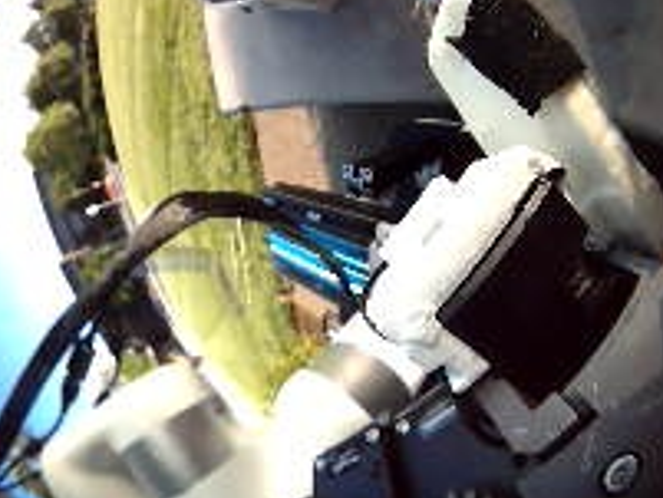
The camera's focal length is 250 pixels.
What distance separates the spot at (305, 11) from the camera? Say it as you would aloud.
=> Thirty-seven centimetres.
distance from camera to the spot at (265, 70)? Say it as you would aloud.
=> Fifty-two centimetres.
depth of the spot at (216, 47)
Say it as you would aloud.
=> Fifty-eight centimetres.
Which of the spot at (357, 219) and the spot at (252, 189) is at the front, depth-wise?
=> The spot at (357, 219).
